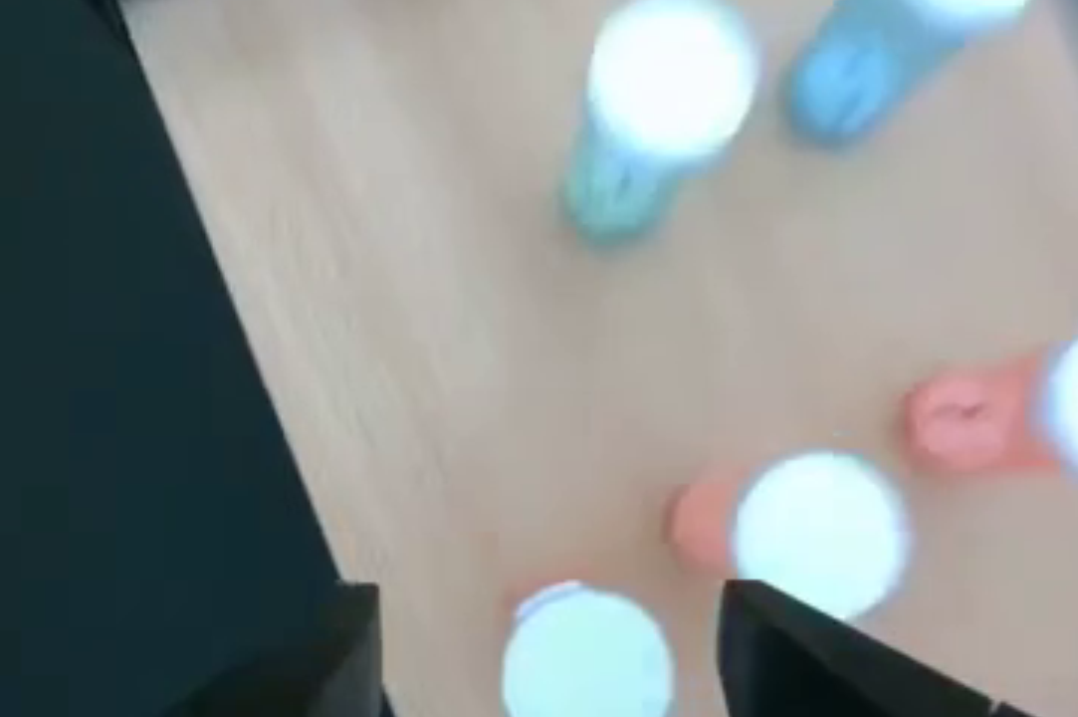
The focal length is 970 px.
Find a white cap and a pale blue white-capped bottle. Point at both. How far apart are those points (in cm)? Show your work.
White cap: pixel (819, 539), depth ~ 14.9 cm
Pale blue white-capped bottle: pixel (673, 58), depth ~ 15.3 cm
Offset across the image ~ 7.9 cm
Depth offset = 15.3 - 14.9 = 0.4 cm
Straight-line distance = sqrt(offset across the image**2 + depth offset**2) = sqrt(7.9**2 + 0.4**2) = 7.9 cm
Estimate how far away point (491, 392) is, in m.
0.212
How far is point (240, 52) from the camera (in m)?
0.215
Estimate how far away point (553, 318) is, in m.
0.213
